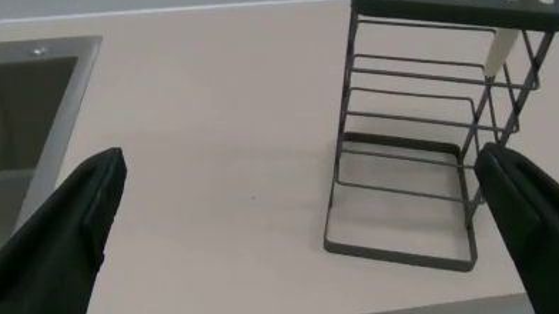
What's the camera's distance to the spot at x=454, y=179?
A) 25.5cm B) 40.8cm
B
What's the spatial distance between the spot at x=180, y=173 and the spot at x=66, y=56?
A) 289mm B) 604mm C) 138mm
A
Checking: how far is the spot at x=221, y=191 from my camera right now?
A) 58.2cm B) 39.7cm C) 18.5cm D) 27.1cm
B
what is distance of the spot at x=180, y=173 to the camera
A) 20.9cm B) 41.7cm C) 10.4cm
B
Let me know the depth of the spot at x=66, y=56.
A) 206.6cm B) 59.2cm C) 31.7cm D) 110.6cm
B
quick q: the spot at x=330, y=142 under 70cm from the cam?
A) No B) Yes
B
